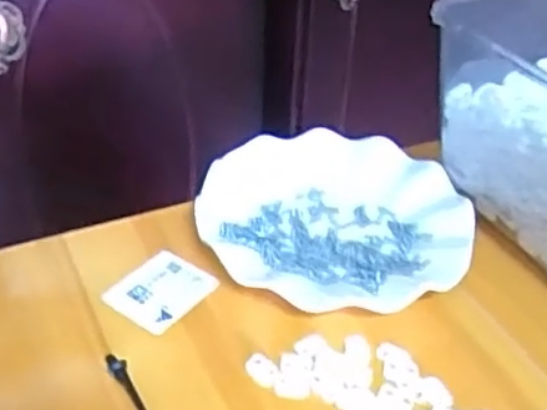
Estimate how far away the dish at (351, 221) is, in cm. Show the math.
Endpoints: (194, 217), (475, 224)
Real span ≈ 19.6 cm
Span in pixels = sqrt((475 - 194)^2 + (224 - 217)^2) = 281 px
Focal length ≈ 760 px
Depth = focal length * real span / span in pixels = 760 * 19.6 / 281 = 53.0 cm
